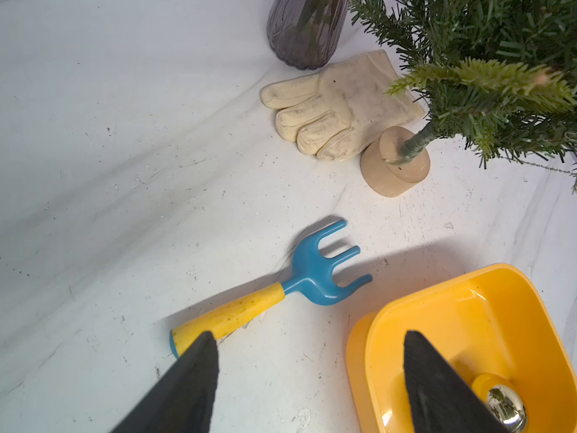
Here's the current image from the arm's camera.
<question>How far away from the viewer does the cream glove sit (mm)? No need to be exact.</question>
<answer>404</answer>
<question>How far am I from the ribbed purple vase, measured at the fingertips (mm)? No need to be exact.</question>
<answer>362</answer>
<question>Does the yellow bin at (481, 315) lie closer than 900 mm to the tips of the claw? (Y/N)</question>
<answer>Y</answer>
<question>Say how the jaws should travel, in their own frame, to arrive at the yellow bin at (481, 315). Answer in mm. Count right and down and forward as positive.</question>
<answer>(215, 222, 198)</answer>
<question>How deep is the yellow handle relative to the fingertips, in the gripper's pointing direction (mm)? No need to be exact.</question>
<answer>117</answer>
